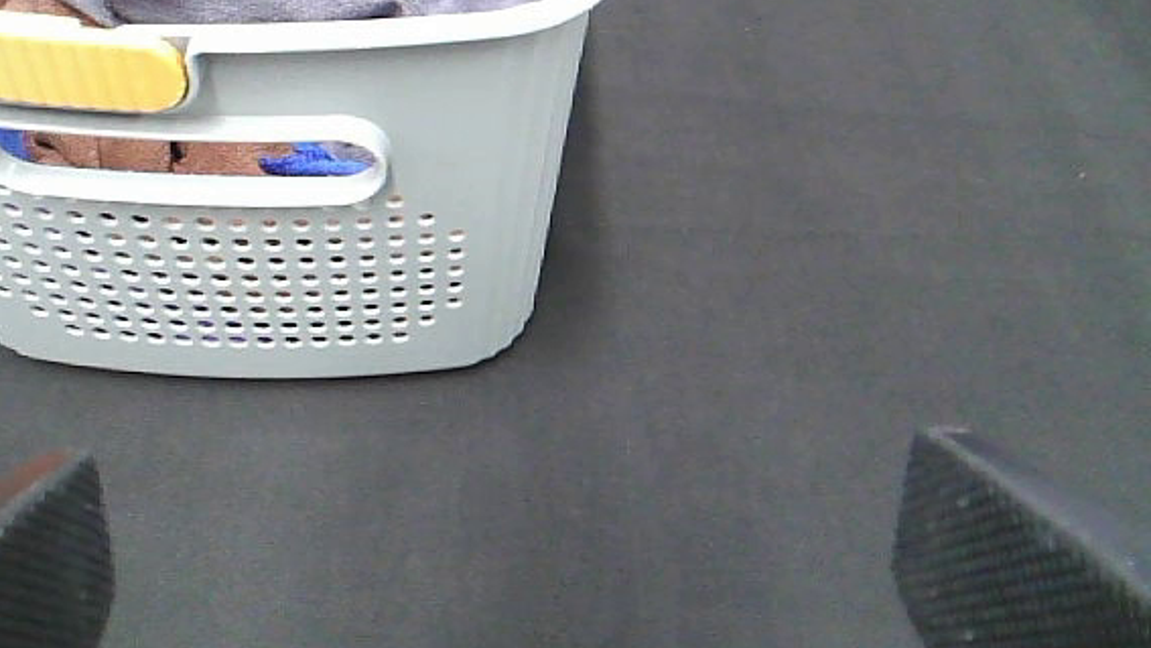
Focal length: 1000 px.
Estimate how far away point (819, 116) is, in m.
0.530
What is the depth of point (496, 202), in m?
0.331
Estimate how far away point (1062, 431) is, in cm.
41.6
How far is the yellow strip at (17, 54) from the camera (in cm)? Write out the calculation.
Real size ≈ 2.5 cm
Opposite edges: (11, 104), (22, 15)
Apparent size = √((22 - 11)² + (104 - 15)²) = 90 px
Distance from the camera = focal length · real size / apparent size = 1000 · 2.5 / 90 = 27.8 cm
